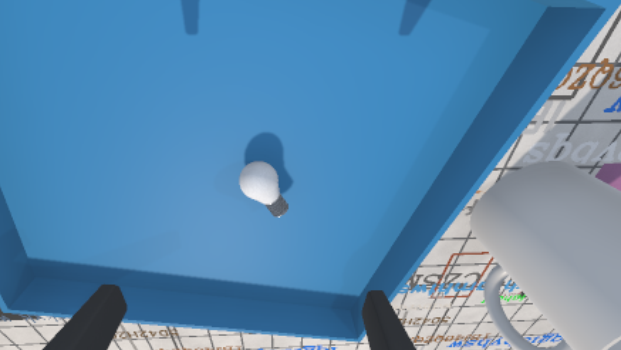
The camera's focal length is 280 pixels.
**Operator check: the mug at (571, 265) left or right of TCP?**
Aligning the TCP with the mug at (571, 265) requires a shift to the right.

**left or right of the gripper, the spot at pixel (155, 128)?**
Aligning the TCP with the spot at pixel (155, 128) requires a shift to the left.

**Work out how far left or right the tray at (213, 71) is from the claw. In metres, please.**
The arm's lateral step to align the jaws with the tray at (213, 71) is 0.020 metres to the left.

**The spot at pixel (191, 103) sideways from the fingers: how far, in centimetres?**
Seen from the wrist camera, the spot at pixel (191, 103) is offset from the fingertips by 3.4 centimetres to the left.

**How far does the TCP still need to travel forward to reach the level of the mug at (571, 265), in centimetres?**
Along the gripper's pointing direction, the mug at (571, 265) lies ahead of the fingertips by 3.2 centimetres.

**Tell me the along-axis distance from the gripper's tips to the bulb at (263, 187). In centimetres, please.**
Depth-wise, along the approach, the bulb at (263, 187) lies in front of the fingers by 6.6 centimetres.

